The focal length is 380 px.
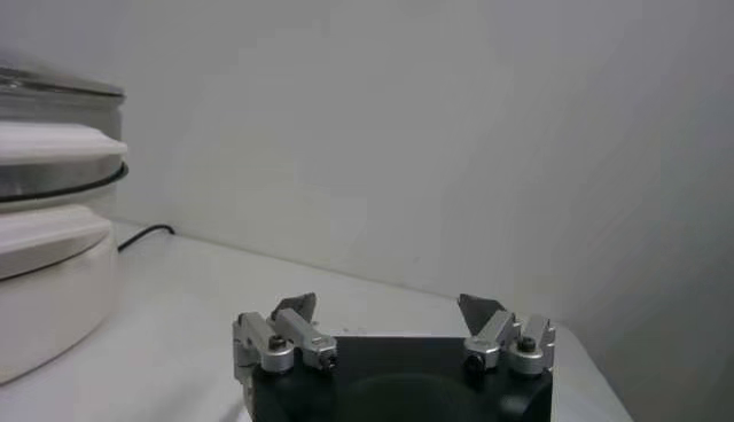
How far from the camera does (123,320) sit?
1.267 ft

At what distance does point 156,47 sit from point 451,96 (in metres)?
0.45

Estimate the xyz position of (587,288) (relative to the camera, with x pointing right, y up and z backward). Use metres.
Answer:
(0.313, -0.109, -0.539)

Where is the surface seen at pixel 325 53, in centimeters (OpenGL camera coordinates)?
(-6.4, 21.9, -51.6)

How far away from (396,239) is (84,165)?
38.6 cm

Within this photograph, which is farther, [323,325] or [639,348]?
[639,348]

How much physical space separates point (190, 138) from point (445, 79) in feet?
1.28

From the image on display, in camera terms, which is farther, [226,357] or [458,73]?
[458,73]

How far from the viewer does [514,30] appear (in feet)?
1.55

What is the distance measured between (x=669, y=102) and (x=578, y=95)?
10.9 cm

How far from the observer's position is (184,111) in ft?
1.87

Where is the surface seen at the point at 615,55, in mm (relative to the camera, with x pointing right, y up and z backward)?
(304, 195, -463)

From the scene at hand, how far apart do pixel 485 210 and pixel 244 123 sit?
375mm

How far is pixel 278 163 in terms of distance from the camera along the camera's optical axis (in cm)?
56.4

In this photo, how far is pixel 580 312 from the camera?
54.9cm

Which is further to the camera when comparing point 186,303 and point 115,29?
point 115,29

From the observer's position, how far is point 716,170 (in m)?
0.48

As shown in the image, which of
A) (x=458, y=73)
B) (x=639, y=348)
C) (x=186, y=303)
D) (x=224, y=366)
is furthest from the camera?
(x=639, y=348)

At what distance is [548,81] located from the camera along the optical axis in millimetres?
481

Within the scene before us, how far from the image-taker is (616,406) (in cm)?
39.7

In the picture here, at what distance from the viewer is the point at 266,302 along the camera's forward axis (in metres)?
0.47

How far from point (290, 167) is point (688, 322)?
2.019ft

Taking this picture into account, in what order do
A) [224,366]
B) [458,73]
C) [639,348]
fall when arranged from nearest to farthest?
[224,366], [458,73], [639,348]
